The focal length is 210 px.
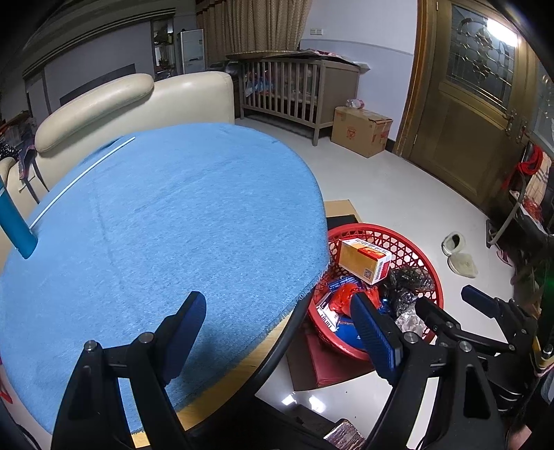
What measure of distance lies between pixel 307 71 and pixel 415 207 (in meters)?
1.424

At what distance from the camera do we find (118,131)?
1.824 feet

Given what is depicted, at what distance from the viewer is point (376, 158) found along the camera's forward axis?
1761 millimetres

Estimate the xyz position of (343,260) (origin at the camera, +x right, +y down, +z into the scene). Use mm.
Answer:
(111, 39, 339)

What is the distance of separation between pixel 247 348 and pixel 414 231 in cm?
131.3

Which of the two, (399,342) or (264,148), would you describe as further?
(264,148)

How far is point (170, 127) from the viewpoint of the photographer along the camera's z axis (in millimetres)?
605

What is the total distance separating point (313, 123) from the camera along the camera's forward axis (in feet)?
5.662

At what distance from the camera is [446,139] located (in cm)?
137.3

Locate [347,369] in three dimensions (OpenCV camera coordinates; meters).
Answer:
(0.123, 0.230, 0.304)

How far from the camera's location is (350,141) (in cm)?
177.4

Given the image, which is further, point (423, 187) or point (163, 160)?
point (423, 187)

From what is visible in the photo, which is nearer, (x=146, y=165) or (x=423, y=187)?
(x=146, y=165)

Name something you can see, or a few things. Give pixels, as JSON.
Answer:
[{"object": "bright lamp", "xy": [499, 31]}]

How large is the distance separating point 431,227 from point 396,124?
47.79 inches

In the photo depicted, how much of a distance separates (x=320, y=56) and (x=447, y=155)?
148.0cm

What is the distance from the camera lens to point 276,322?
19.6cm

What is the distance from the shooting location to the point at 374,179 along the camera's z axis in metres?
1.497
